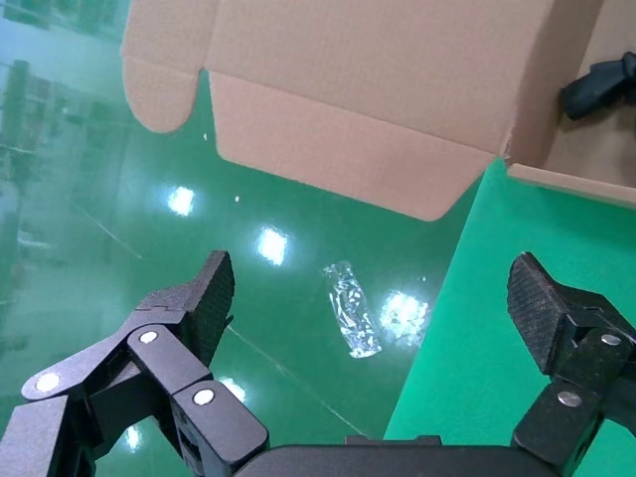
does point (226, 441) sit further than 4 centimeters away from the lens
(yes/no)
yes
Does point (230, 428) sit beyond the 20 centimeters mark from the camera? (yes/no)
no
Find the depth of point (172, 378).
approximately 9.3 centimeters
